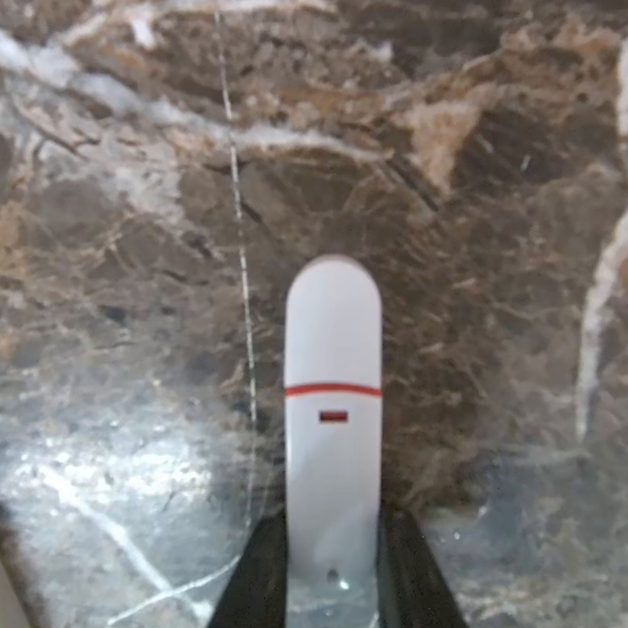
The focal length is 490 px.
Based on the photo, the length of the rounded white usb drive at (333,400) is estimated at 59 mm.
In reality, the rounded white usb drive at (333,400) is 17 mm wide.
